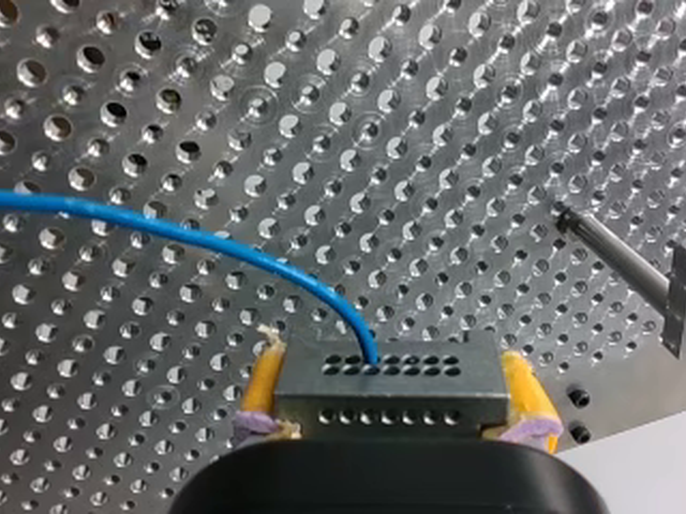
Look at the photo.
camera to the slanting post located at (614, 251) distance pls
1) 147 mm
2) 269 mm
2
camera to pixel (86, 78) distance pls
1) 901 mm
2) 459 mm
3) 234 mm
3
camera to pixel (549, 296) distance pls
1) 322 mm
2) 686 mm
1
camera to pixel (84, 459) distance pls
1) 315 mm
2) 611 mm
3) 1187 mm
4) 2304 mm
1
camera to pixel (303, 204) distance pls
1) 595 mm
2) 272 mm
2
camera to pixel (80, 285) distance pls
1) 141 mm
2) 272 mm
2
